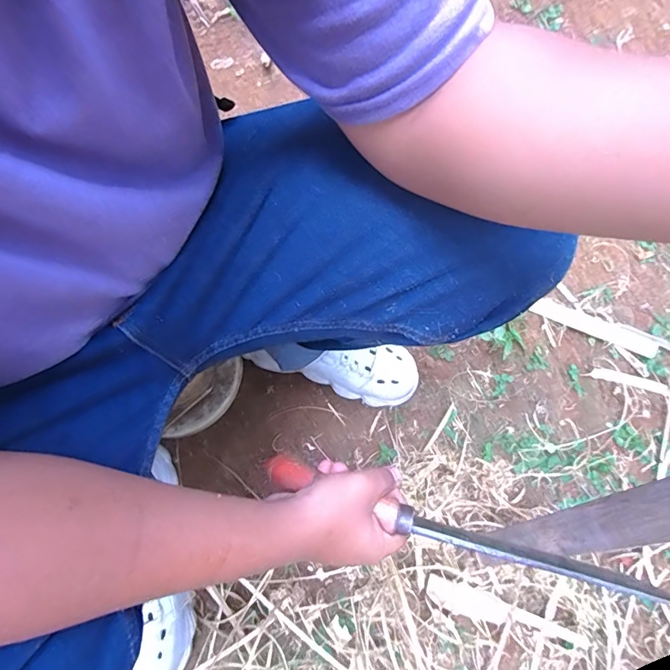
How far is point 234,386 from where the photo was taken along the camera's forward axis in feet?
2.175

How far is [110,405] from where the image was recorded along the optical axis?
0.317m

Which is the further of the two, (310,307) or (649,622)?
(649,622)

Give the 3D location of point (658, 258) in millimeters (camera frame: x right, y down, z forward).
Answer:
(542, -128, 734)

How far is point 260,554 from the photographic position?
0.931 feet

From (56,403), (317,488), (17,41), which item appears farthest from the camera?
(317,488)

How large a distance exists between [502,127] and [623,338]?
24.38 inches

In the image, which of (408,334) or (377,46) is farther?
(408,334)

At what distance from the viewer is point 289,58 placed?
0.239m

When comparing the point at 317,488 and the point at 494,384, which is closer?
the point at 317,488

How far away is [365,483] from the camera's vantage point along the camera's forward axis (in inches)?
13.78

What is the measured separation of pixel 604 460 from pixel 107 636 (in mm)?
620

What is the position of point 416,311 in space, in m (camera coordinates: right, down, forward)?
(0.061, -0.017, 0.327)

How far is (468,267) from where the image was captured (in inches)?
11.81

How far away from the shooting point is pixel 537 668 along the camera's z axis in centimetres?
52.6

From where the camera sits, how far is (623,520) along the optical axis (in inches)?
12.24

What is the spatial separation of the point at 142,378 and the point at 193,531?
0.422 feet

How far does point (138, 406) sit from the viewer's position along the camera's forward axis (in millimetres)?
333

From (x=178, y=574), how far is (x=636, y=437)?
2.130 ft

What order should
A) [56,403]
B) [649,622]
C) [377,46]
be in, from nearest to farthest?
[377,46], [56,403], [649,622]

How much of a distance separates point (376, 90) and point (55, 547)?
0.269 metres

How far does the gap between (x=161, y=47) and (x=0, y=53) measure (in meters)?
0.067

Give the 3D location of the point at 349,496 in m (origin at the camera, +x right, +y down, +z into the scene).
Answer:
(0.011, 0.124, 0.338)
